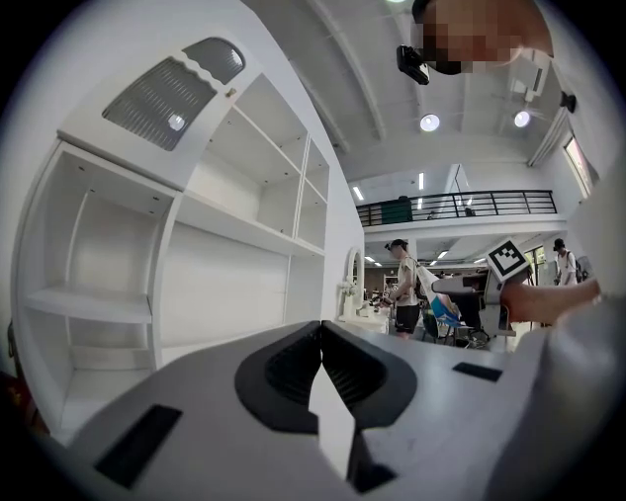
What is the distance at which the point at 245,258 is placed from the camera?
2.213ft

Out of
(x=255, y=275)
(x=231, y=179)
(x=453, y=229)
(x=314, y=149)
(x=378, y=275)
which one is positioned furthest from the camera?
(x=378, y=275)

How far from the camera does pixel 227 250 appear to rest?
59.4 cm

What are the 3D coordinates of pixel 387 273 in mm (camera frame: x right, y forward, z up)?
(3532, 6628, -1097)

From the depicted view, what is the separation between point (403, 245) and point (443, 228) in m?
2.627

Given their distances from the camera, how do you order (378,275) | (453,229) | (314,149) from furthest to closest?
(378,275) > (453,229) > (314,149)

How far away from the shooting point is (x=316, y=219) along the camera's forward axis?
886 millimetres

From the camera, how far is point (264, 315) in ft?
2.460

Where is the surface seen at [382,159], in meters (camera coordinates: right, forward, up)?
(2.466, 4.551, 3.272)

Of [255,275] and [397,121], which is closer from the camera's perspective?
[255,275]

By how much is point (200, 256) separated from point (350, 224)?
6.083 feet

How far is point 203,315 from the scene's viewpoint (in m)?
0.477

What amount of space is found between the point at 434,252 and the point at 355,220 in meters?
4.385

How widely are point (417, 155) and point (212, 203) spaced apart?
20.167 ft

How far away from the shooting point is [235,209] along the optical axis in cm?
61.3

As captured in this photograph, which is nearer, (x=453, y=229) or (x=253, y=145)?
(x=253, y=145)

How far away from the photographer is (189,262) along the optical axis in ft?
1.483

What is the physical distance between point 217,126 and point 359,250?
1.965 meters

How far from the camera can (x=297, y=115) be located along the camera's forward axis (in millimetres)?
605

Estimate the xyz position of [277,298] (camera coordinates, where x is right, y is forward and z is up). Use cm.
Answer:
(-20.9, 84.2, -28.4)

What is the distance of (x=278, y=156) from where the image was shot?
537mm

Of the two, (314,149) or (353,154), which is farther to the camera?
(353,154)

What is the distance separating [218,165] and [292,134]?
18.09 inches
